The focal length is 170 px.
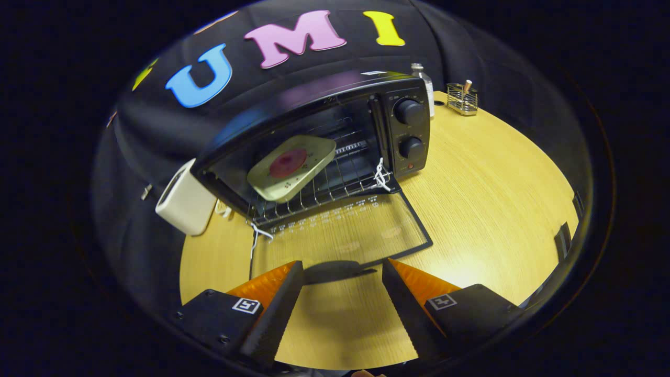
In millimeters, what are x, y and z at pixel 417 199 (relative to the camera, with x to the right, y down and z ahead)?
(127, 8, 259)

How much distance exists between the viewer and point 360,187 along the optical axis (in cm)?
24.6

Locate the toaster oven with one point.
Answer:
(335,131)

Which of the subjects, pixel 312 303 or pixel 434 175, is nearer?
pixel 312 303

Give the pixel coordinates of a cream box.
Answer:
(186,204)

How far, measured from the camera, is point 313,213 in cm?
31.0

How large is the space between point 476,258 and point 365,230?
177 mm

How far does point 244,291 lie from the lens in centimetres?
8.3

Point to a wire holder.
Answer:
(462, 98)

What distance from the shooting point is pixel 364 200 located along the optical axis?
29.5 cm

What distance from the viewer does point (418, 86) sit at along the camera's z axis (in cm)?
14.5

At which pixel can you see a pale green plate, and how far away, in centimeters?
(291, 166), 28.3 centimeters

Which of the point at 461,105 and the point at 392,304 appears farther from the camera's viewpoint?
the point at 461,105

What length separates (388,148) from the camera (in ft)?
0.73

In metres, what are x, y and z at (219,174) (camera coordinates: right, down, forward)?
(-0.180, -0.036, 0.210)

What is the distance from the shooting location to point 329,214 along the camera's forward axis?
0.30m

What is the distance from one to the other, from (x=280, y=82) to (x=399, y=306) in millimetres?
791

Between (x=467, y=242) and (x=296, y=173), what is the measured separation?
11.34 inches

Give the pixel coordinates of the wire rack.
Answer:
[335, 188]

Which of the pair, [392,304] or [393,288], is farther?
[392,304]

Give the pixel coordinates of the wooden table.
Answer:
(497, 199)

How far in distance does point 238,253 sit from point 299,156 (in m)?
0.26

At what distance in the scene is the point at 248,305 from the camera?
61mm
